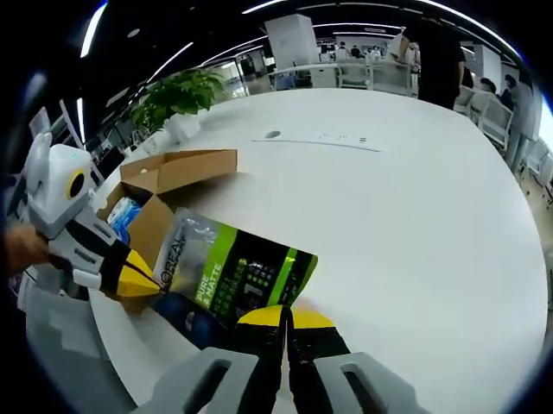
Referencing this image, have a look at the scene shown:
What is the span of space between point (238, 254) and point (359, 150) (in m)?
0.284

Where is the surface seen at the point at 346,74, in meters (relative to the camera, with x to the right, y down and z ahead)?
(0.942, -2.276, 2.015)

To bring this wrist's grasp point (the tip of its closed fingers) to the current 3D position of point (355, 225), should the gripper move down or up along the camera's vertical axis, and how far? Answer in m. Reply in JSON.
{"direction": "up", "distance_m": 0.051}

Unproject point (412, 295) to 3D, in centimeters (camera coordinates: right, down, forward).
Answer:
(12.6, 7.3, 13.7)

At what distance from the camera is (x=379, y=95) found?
21.79 inches

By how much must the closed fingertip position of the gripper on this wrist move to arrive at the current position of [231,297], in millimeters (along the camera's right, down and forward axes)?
(-54, 6, 4)

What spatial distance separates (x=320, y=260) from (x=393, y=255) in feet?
0.267

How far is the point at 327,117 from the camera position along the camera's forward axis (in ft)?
1.414

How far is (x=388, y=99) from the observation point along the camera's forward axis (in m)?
0.504

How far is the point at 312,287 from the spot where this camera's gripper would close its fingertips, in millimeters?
47

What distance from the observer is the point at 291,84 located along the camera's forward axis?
327.5cm

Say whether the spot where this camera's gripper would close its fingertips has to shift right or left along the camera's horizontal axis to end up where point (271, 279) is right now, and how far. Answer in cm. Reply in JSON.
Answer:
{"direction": "left", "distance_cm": 2.1}

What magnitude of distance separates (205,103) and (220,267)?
69.9 cm

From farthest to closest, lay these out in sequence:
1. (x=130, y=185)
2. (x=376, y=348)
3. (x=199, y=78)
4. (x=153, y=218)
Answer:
(x=199, y=78)
(x=130, y=185)
(x=153, y=218)
(x=376, y=348)

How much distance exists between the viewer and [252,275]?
0.133 meters

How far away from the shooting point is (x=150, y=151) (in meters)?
0.614

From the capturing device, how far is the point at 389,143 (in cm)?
30.1

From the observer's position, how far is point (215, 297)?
13.5 cm

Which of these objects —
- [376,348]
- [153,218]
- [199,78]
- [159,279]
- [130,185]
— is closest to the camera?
[376,348]

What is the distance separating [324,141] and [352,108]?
0.839ft

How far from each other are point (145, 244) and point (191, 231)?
0.320 feet

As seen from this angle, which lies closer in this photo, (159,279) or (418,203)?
(159,279)

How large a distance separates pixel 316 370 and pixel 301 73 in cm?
455.3

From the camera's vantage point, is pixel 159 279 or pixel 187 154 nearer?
pixel 159 279

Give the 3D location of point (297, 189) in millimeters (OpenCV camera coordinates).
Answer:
(19, -48, 265)

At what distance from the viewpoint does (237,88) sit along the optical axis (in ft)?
13.804

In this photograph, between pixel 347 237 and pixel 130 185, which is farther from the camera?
pixel 130 185
